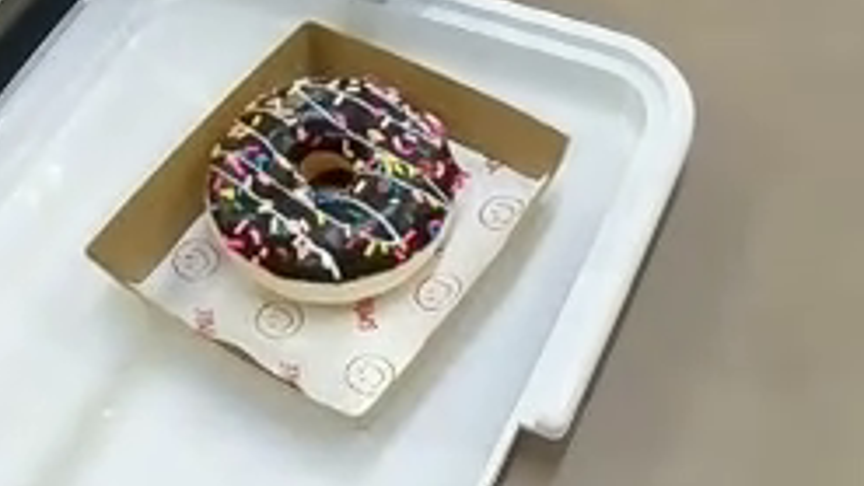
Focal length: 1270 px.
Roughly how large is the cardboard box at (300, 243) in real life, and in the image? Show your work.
Real span ≈ 13.8 cm
Opposite edges: (223, 344), (434, 70)
Span in the image = √((434 − 223)² + (344 − 70)²) = 346 px
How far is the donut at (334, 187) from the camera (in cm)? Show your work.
Real span ≈ 9.4 cm
Opposite edges: (208, 188), (459, 188)
Span in the image = 459 − 208 = 251 px
Depth = focal length × real span ÷ span in the image = 1270 × 9.4 ÷ 251 = 47.6 cm
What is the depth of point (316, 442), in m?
0.442
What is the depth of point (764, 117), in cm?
51.9
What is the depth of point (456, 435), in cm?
43.7
